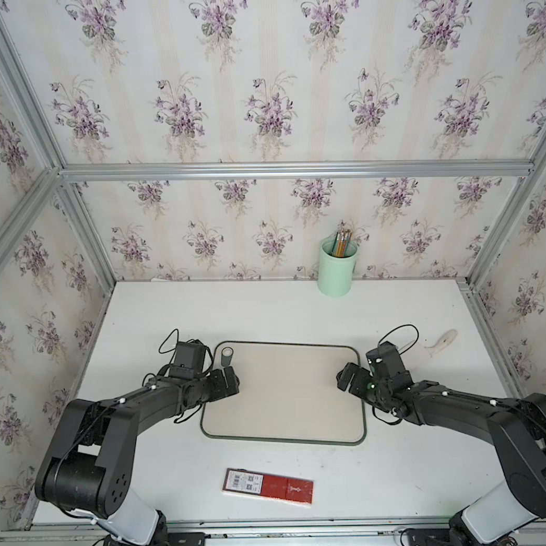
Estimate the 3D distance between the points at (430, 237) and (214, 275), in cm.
68.9
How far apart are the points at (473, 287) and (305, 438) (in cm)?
80.5
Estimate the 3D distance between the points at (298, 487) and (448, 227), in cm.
84.9
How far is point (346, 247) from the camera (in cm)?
112.7
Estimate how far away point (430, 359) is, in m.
1.043
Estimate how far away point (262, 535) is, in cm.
77.9
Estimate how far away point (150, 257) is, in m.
1.203
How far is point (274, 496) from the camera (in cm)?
80.6
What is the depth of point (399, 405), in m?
0.689
